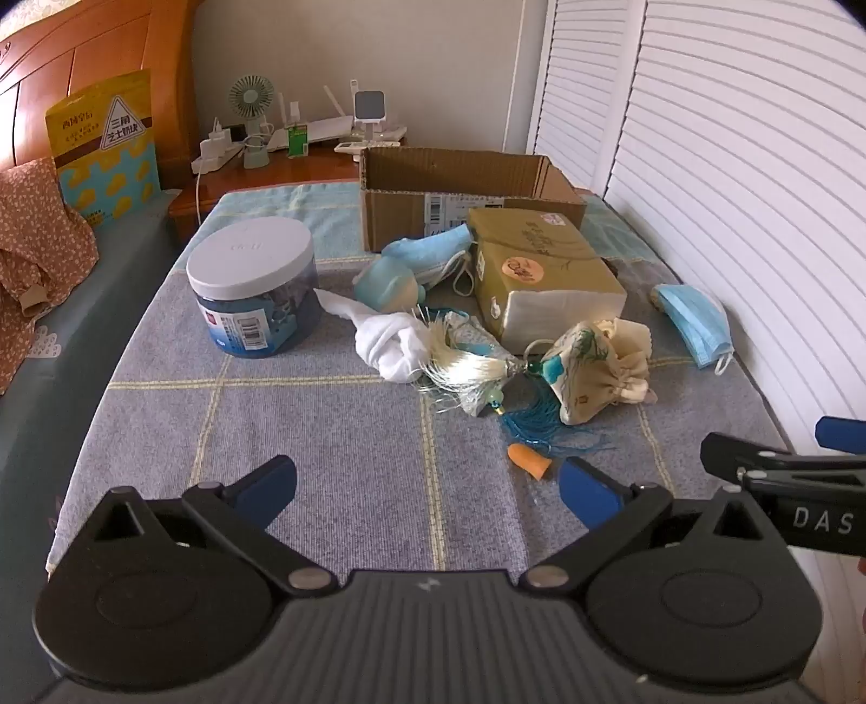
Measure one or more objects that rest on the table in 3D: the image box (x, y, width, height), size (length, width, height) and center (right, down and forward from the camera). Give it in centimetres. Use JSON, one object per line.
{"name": "beige drawstring pouch", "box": [542, 319, 114, 106], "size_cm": [9.7, 6.2, 5.9], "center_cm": [11.7, 1.4, 24.8]}

